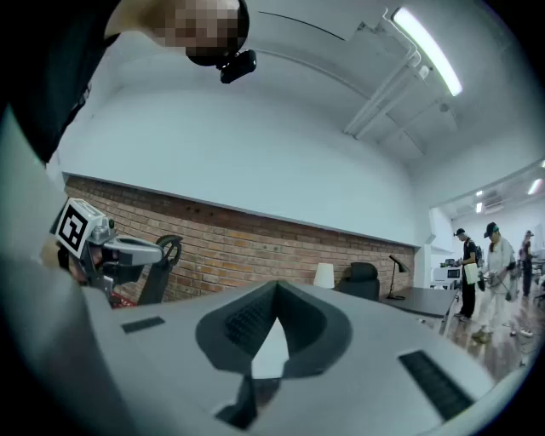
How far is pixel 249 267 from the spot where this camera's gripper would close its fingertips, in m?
0.893

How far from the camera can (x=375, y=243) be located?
1.313 m

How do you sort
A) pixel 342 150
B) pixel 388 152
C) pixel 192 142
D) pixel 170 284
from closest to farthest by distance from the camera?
pixel 170 284 → pixel 192 142 → pixel 342 150 → pixel 388 152

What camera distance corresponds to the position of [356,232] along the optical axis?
42.63 inches

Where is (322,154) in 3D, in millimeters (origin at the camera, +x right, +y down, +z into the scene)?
(464, -658, 1195)

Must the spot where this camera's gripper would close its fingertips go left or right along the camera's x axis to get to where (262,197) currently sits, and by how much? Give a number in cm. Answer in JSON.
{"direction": "left", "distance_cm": 9.7}

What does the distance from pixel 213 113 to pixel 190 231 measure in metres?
1.129

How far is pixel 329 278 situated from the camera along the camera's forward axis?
86.9 cm

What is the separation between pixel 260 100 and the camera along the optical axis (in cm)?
118.0

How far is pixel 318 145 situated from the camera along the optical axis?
1213 millimetres

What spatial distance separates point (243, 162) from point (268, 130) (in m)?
0.466

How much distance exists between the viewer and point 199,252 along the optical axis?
847mm

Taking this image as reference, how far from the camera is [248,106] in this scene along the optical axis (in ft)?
3.645

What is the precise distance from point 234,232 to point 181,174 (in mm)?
592

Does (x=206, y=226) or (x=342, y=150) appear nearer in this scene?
(x=206, y=226)

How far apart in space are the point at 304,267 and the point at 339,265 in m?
0.378

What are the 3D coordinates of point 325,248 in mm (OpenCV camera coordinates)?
(446, 271, 1118)

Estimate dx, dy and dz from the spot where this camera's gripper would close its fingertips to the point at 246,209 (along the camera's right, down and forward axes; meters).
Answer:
(-0.203, -0.120, 0.764)

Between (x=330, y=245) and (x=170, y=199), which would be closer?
(x=170, y=199)

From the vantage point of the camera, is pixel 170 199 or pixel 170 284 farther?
pixel 170 199

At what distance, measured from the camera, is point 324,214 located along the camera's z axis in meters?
1.026

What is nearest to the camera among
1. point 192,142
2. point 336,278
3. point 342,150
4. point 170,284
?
point 170,284

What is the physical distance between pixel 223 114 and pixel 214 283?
151.0cm

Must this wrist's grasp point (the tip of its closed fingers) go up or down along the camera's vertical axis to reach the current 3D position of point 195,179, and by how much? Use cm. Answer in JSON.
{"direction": "up", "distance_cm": 33.7}

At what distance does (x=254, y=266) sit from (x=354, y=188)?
122.4 centimetres

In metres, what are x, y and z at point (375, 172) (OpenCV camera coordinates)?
(1.323, -0.620, 1.413)

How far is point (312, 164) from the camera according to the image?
1.121 meters
